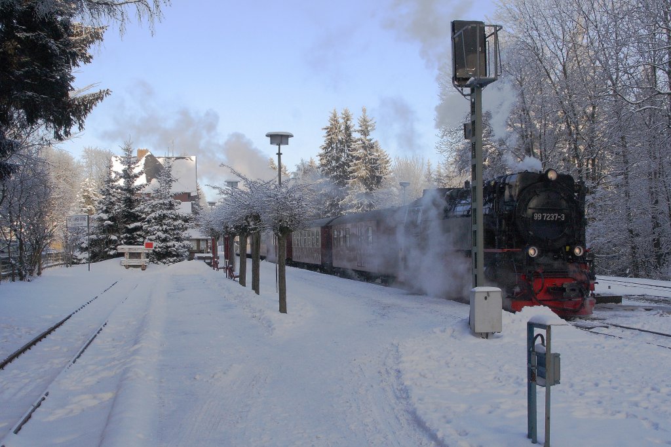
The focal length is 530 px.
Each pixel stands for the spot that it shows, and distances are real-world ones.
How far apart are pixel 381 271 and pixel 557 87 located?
13500 millimetres

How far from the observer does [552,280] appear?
11.2 metres

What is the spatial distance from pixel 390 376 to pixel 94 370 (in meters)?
4.32

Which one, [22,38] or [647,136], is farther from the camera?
[647,136]

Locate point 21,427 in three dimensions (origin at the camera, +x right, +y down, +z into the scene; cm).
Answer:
(-317, 207, 536)

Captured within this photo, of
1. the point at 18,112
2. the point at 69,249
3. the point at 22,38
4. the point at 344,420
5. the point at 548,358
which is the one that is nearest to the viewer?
the point at 548,358

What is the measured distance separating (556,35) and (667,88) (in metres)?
6.99

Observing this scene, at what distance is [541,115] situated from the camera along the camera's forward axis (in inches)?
961

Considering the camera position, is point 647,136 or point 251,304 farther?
point 647,136

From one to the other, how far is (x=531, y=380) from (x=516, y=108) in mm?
23499

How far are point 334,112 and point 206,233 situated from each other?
2548cm

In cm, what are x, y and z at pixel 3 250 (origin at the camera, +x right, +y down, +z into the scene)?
(-1503, 123, 2395)

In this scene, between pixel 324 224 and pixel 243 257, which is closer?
pixel 243 257

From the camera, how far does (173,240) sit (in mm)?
41719

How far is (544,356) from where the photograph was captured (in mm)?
4102

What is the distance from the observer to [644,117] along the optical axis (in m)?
20.5

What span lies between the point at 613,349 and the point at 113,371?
7.10 m

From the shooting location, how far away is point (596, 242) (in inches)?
888

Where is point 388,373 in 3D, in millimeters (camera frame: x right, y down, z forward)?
(685, 1953, 6867)

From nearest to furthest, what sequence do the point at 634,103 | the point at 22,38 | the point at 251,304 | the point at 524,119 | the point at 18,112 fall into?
the point at 22,38, the point at 18,112, the point at 251,304, the point at 634,103, the point at 524,119

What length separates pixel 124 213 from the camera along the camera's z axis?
42.7m

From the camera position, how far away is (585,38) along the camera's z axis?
26.0 metres

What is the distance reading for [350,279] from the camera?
23.7m
